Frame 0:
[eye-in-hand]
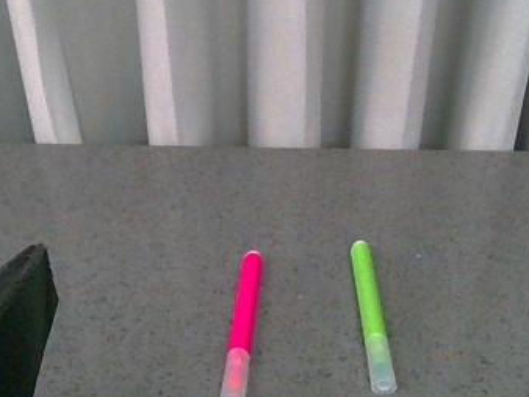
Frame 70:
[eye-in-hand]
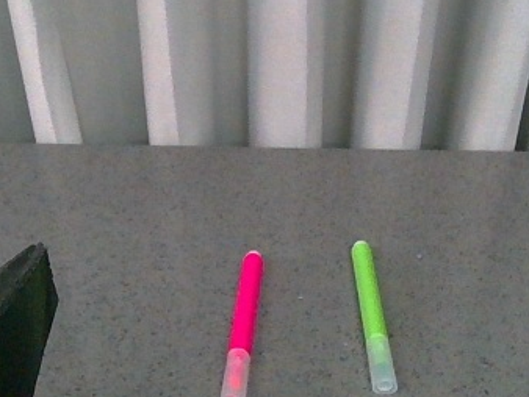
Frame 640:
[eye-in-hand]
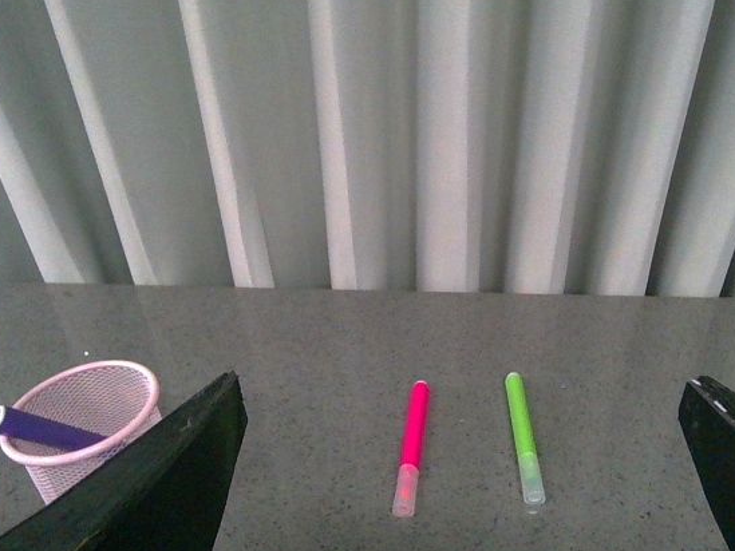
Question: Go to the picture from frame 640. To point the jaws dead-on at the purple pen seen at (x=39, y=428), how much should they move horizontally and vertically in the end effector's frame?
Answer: left: 22.4 cm; down: 16.4 cm

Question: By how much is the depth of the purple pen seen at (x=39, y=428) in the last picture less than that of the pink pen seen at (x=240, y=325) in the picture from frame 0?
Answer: 11.5 cm

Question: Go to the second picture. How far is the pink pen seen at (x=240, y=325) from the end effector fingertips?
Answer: roughly 34.1 cm

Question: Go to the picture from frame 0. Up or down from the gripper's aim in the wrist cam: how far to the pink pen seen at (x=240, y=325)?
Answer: down: 26.0 cm

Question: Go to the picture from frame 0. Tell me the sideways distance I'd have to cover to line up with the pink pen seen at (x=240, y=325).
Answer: left: 1.4 cm

